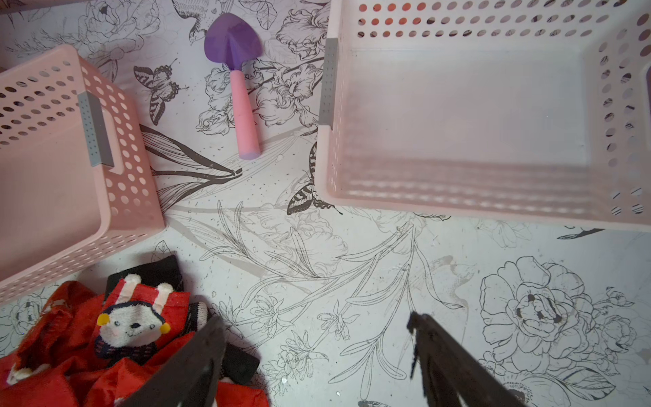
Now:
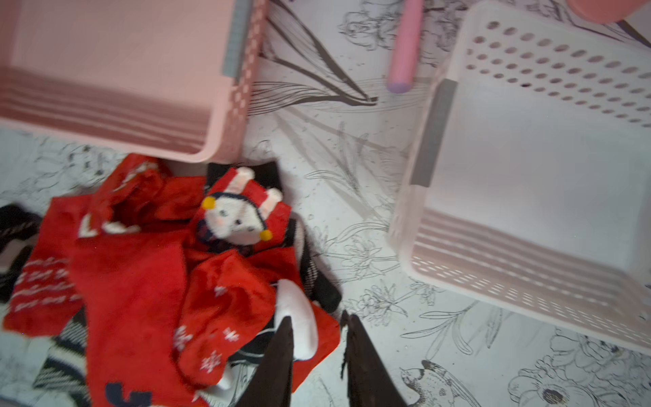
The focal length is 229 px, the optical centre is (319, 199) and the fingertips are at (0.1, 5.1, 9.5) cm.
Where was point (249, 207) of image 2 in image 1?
[144, 308]
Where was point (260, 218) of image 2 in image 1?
[156, 314]
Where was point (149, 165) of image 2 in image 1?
[54, 304]
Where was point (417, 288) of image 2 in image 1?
[329, 326]
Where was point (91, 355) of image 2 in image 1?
out of view
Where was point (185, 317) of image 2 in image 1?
out of view
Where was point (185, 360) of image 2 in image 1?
out of view
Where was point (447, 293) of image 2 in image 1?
[359, 321]
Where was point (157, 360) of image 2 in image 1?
out of view
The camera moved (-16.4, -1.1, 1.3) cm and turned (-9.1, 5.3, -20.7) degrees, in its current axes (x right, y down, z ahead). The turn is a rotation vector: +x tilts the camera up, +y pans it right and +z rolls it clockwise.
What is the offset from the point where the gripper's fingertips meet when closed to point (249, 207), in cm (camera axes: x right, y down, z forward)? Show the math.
Match in image 1: (144, 308)
Lens distortion: small
Without the rotation = (144, 308) rotated by (9.1, -5.3, 20.7) degrees = (93, 200)
Parallax in x = 93 - 249 = -156 px
Pixels from centre = 93 - 319 = -226 px
Depth = (focal length * move right - pixels from centre * move ahead) / parallax = (229 * (-16.4) - (-226) * 1.3) / (-156) = (-3755.6 - (-293.8)) / (-156) = -3461.8 / (-156) = 22.2 cm
Right of the camera = (x - centre x) * depth / focal length = (249 - 319) * 22.2 / 229 = -6.8 cm
Down from the camera = (y - centre y) * depth / focal length = (207 - 199) * 22.2 / 229 = 0.8 cm
From the fingertips = (right, down, depth) - fingertips = (-6.8, 0.8, 22.2) - (0.1, 5.1, 9.5) = (-6.9, -4.3, 12.7) cm
Is that point where the fingertips would close? no
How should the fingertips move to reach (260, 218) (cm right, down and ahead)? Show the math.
Match in image 1: (156, 314)
Lens distortion: small
Without the rotation = (156, 314) rotated by (9.1, -5.3, 20.7) degrees = (105, 210)
Parallax in x = 105 - 260 = -155 px
Pixels from centre = 105 - 319 = -214 px
Depth = (focal length * move right - pixels from centre * move ahead) / parallax = (229 * (-16.4) - (-214) * 1.3) / (-155) = (-3755.6 - (-278.2)) / (-155) = -3477.4 / (-155) = 22.4 cm
Right of the camera = (x - centre x) * depth / focal length = (260 - 319) * 22.4 / 229 = -5.8 cm
Down from the camera = (y - centre y) * depth / focal length = (218 - 199) * 22.4 / 229 = 1.9 cm
From the fingertips = (right, down, depth) - fingertips = (-5.8, 1.9, 22.4) - (0.1, 5.1, 9.5) = (-5.9, -3.2, 12.9) cm
Is that point where the fingertips would close? no
